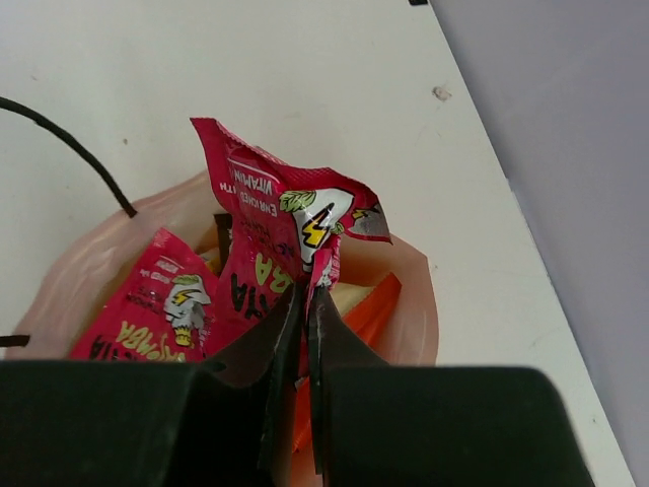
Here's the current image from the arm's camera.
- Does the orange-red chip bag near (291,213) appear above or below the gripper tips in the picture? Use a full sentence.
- In the picture, the orange-red chip bag near (291,213) is above the gripper tips.
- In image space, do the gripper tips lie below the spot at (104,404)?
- No.
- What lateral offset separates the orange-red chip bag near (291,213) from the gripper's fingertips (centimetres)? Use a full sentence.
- The lateral offset of the orange-red chip bag near (291,213) from the gripper fingertips is 0.4 centimeters to the left.
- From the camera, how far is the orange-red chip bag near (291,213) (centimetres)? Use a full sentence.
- Relative to the camera, the orange-red chip bag near (291,213) sits at a depth of 12.3 centimeters.
